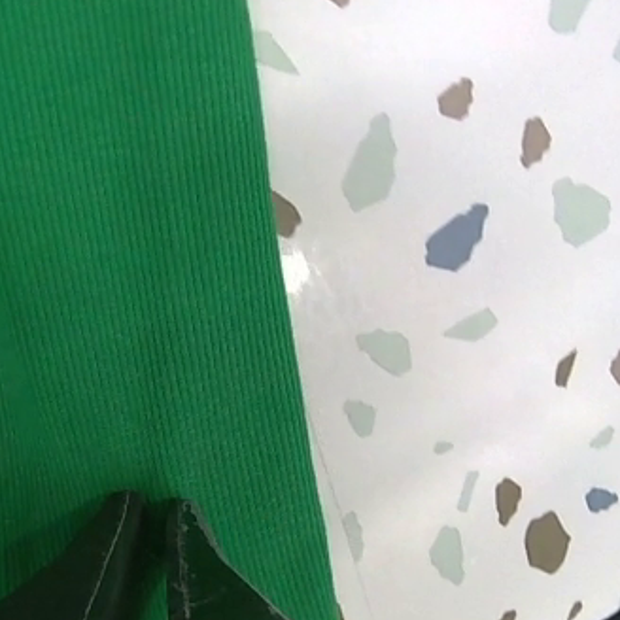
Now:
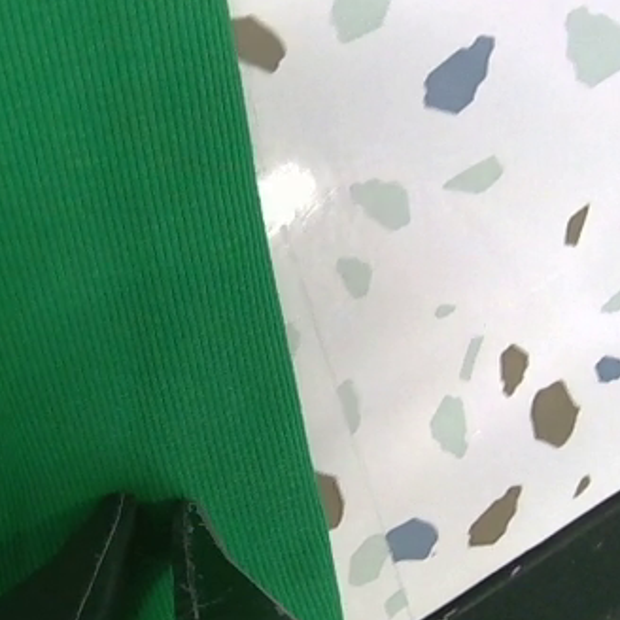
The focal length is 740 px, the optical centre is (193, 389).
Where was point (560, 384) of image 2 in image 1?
[552, 515]
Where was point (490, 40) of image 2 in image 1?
[484, 207]
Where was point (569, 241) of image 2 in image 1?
[559, 382]
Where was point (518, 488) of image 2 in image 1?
[513, 613]
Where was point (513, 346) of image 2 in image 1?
[506, 480]
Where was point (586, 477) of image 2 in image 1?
[579, 602]
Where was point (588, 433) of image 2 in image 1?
[580, 561]
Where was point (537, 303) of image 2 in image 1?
[530, 439]
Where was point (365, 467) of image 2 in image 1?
[367, 594]
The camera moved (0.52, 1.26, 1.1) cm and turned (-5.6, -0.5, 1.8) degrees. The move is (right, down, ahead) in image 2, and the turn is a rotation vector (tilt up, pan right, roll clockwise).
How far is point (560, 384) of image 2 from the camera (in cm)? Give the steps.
Match in image 1: (552, 515)
Lens distortion: small
Corrected for the turn = (552, 515) rotated by (5.6, 0.5, -1.8) degrees = (559, 431)
Disparity in y = 431 − 384 = 47 px
Pixels from centre = 431 − 389 = 42 px
Depth = (focal length × move down − pixels from centre × move ahead) / disparity = (740 × 1.26 − 42 × 1.1) / 47 = (932.4 − 46.2) / 47 = 886.2 / 47 = 18.9 cm
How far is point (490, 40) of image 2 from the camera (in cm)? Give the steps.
Match in image 1: (484, 207)
Lens distortion: small
Corrected for the turn = (484, 207) rotated by (5.6, 0.5, -1.8) degrees = (493, 118)
Disparity in y = 118 − 40 = 78 px
Pixels from centre = 118 − 389 = -271 px
Depth = (focal length × move down − pixels from centre × move ahead) / disparity = (740 × 1.26 − (-271) × 1.1) / 78 = (932.4 − (-298.1)) / 78 = 1230.5 / 78 = 15.8 cm
